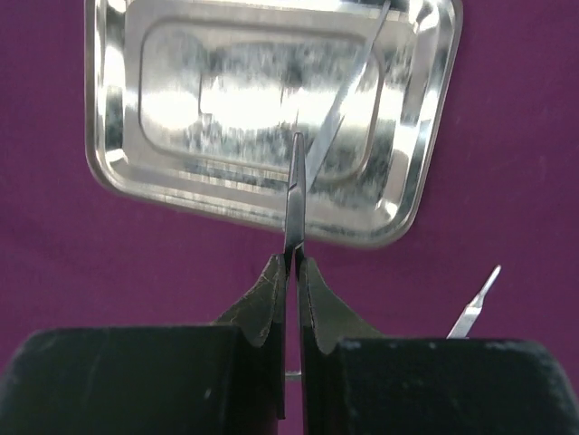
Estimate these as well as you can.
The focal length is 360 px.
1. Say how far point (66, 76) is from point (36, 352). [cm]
30.9 centimetres
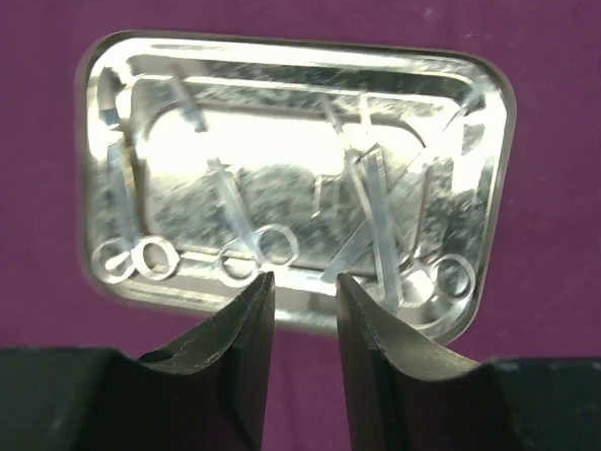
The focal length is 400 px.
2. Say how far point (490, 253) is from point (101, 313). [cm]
25.7 centimetres
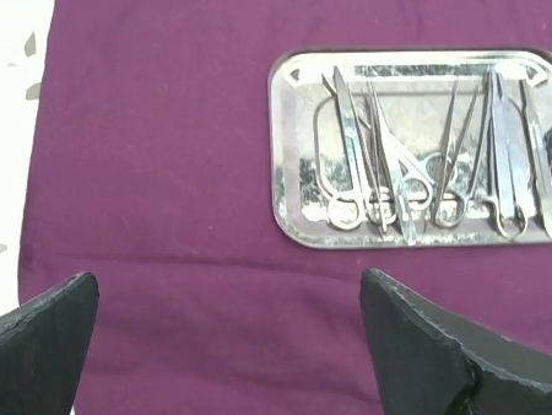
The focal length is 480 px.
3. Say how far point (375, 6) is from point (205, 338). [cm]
30.8 centimetres
